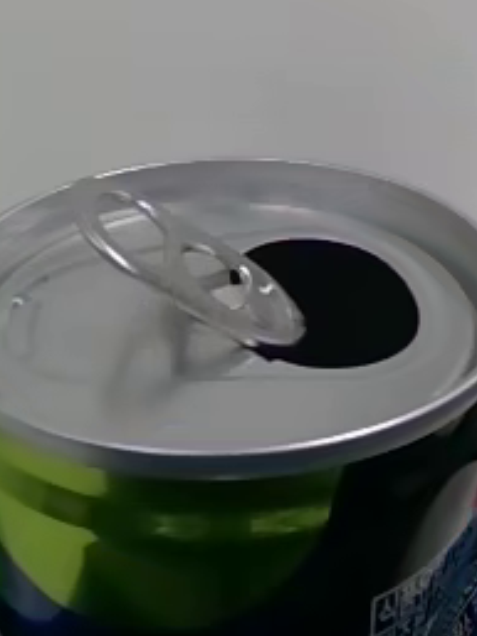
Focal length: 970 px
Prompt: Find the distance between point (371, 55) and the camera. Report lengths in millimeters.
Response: It's about 498 mm away.

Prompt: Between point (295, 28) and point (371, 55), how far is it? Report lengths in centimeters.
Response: Approximately 5.1 cm.

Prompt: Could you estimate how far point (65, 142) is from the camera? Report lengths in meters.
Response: That's 0.425 m.

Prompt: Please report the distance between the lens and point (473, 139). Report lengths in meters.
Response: The camera is 0.555 m from point (473, 139).

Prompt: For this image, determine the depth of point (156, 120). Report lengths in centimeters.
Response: About 44.5 cm from the camera.

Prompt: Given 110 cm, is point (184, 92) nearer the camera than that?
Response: yes

